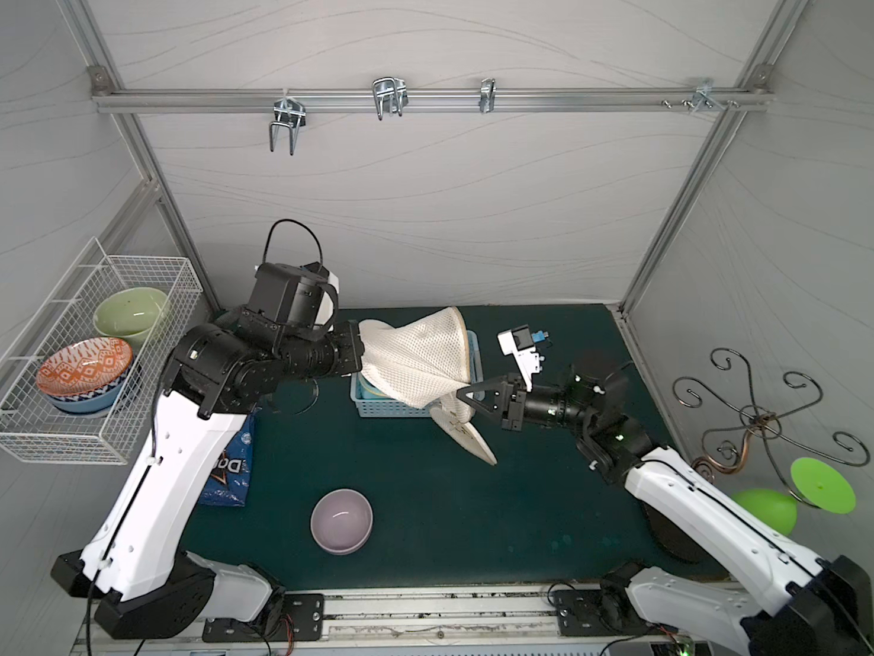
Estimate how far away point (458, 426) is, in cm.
73.6
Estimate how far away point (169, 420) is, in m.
0.387
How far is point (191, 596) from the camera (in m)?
0.429
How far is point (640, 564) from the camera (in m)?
0.677
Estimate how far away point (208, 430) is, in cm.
37.6
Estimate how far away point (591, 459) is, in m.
0.566
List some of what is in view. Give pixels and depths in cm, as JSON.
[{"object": "lilac ceramic bowl", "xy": [342, 520], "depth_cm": 85.4}, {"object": "green ceramic bowl", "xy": [129, 313], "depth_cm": 75.4}, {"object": "blue bowl under orange", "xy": [105, 397], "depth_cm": 58.5}, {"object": "orange patterned bowl", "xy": [106, 359], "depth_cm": 65.9}]
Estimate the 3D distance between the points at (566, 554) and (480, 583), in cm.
17.8
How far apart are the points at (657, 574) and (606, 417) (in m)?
0.273
